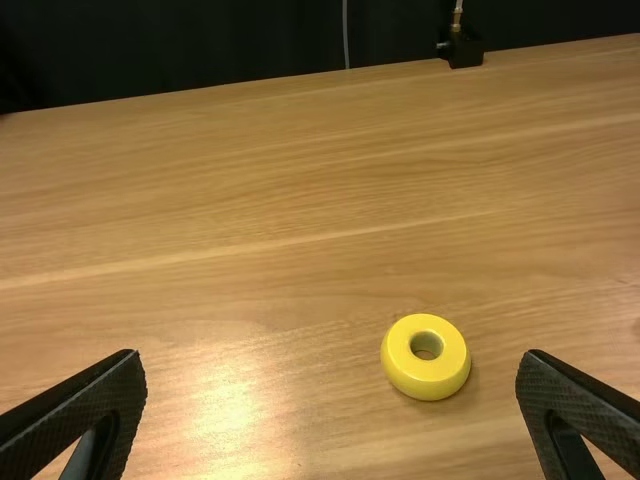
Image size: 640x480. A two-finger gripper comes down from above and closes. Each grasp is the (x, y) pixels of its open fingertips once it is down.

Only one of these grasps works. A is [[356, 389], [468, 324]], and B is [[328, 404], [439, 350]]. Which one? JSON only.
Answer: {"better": "A", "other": "finger_hits_object"}

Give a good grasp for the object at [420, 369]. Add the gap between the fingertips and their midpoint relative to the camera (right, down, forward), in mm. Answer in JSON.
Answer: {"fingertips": [[364, 349], [487, 381]], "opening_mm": 69, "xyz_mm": [56, 71, 220]}

